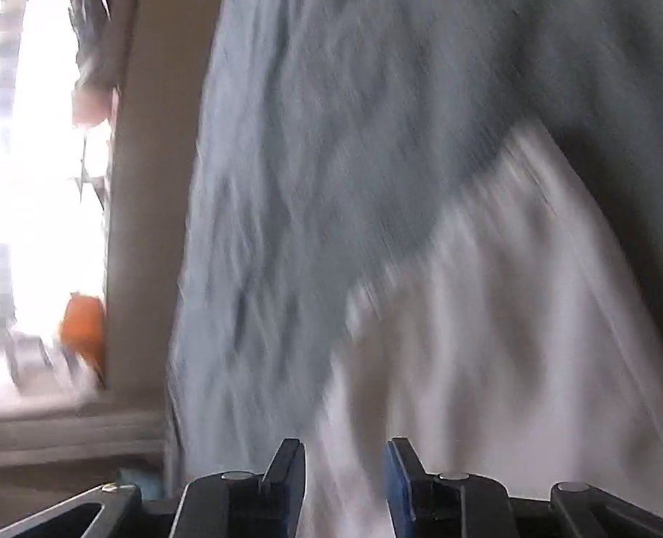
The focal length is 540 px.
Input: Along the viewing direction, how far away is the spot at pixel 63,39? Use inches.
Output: That's 71.5 in.
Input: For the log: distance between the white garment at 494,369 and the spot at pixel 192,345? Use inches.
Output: 27.9 in
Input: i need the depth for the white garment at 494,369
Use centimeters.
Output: It's 20.1 cm away.
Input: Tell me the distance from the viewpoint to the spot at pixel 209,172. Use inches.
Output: Roughly 29.9 in.
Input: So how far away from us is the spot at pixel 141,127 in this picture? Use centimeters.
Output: Roughly 145.8 cm.
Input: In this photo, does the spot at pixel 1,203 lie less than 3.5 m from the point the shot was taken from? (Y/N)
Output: Y
